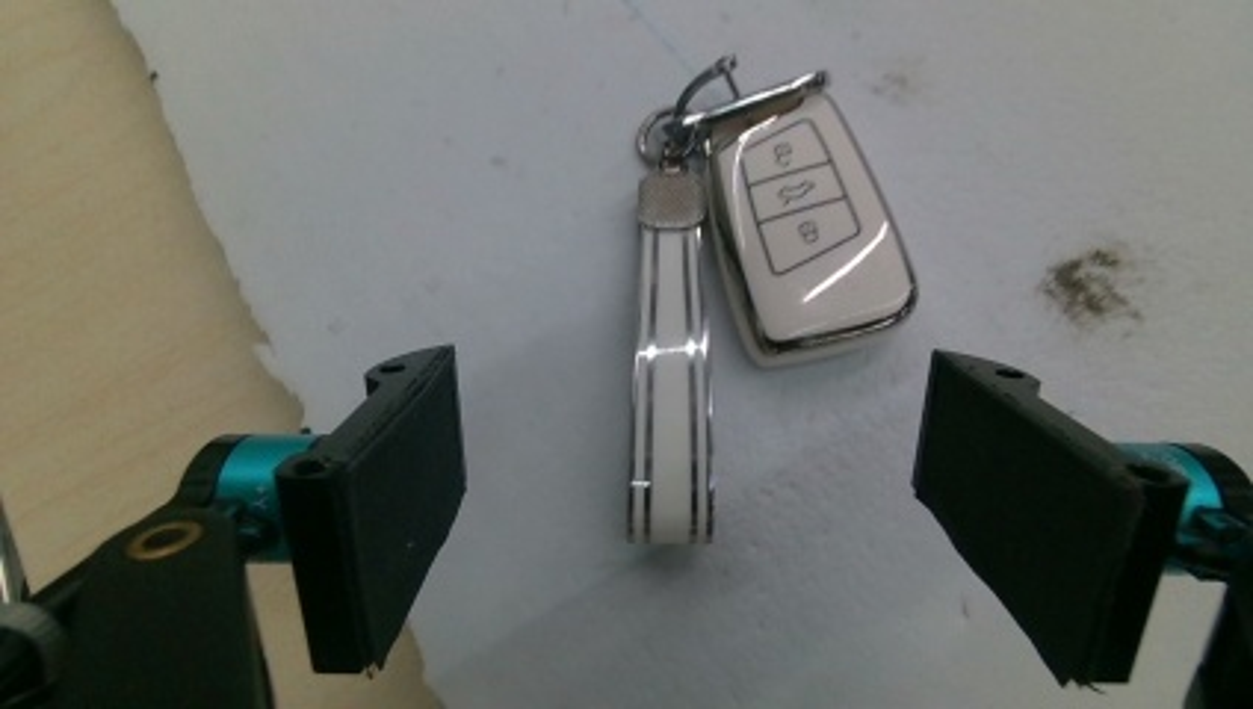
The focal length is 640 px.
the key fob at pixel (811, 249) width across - 0.040 m
